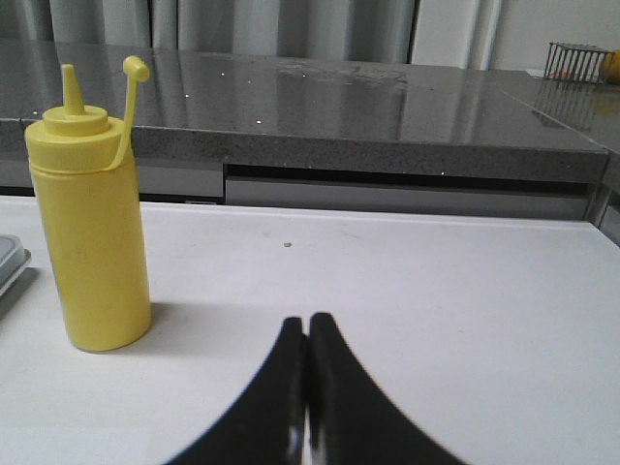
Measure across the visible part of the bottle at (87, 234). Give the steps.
Actual size ≈ 17.5 cm
Opposite edges: (87, 106), (88, 351)
Size in the image = √((88 - 87)² + (351 - 106)²) = 245 px
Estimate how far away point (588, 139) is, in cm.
59.9
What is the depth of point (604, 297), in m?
0.458
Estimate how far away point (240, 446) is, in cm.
6.6
